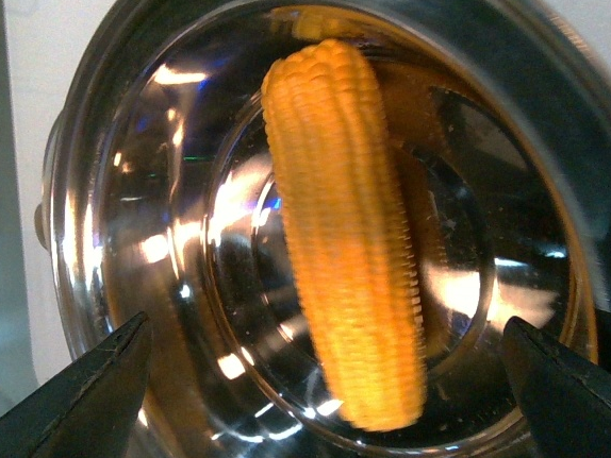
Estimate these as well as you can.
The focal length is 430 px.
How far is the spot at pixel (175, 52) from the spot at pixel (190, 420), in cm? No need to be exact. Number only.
18
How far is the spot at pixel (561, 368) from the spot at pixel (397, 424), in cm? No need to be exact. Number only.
10
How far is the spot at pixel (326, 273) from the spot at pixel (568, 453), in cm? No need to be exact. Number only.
10
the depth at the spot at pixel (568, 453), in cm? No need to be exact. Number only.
8
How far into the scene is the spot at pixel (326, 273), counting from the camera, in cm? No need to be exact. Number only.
16
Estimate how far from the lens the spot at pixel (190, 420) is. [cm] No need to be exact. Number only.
22
